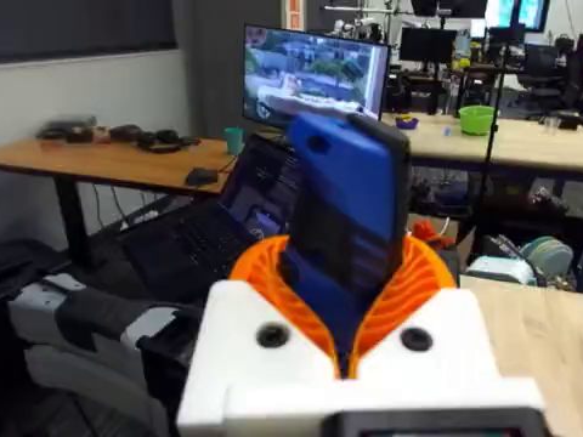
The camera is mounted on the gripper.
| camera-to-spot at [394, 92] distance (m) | 2.75 |
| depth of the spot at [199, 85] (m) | 3.30 |
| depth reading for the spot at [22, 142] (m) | 2.05 |
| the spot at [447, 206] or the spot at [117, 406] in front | spot at [117, 406] |
